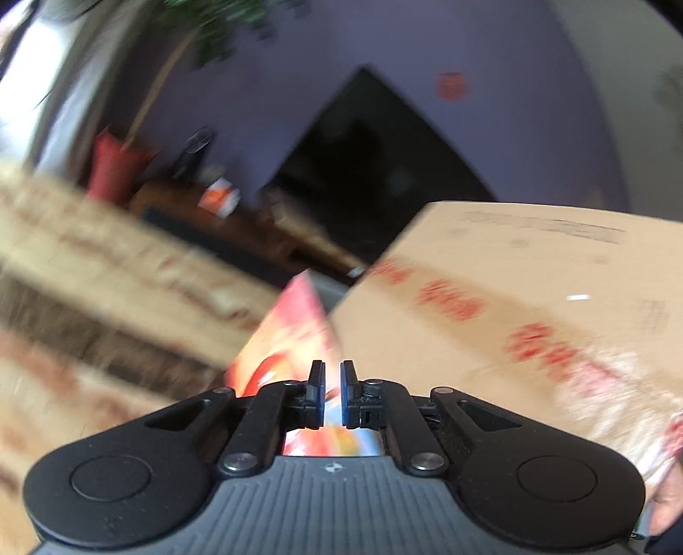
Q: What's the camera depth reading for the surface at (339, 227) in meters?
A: 1.42 m
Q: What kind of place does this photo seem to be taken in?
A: It seems to be a room indoors, with a purple wall and a potted plant in the background.
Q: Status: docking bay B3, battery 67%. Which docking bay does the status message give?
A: The status message gives docking bay B3.
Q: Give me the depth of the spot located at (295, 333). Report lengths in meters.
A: 0.36 m
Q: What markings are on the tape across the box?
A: The tape has blurry red printed markings along it.
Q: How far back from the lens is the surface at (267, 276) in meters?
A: 1.27 m
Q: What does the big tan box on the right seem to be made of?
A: It seems to be made of cardboard.
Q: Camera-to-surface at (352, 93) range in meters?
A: 1.04 m
